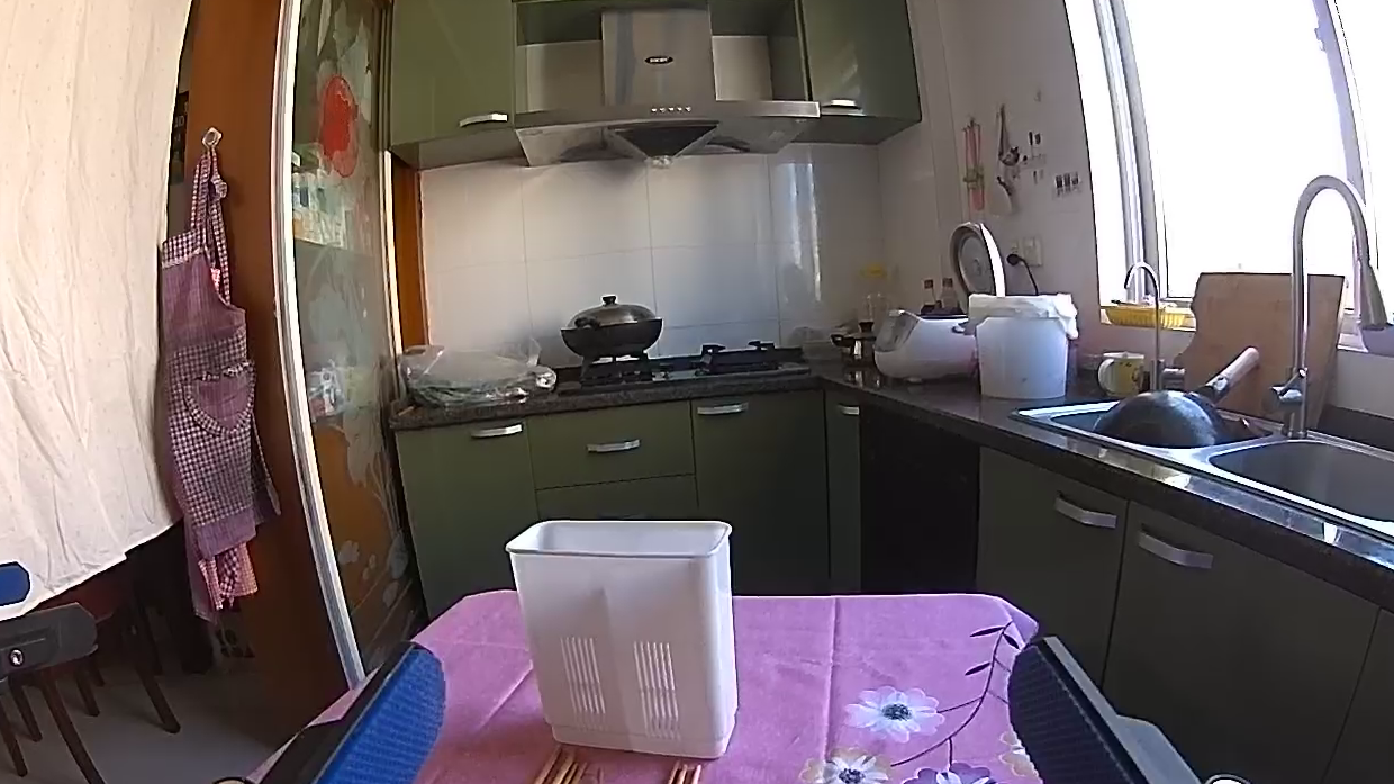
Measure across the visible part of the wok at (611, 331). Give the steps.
Physical size ≈ 31.1 cm
Endpoints: (562, 338), (662, 325)
Size in the image = √((662 − 562)² + (338 − 325)²) = 101 px
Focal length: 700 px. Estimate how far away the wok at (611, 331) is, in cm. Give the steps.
Depth = focal length × physical size ÷ size in the image = 700 × 31.1 ÷ 101 = 215.5 cm
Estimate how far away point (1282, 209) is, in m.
1.01
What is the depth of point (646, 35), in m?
1.96
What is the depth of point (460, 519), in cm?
194.0
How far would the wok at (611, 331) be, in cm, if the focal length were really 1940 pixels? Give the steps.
Depth = focal length × physical size ÷ size in the image = 1940 × 31.1 ÷ 101 = 597.4 cm
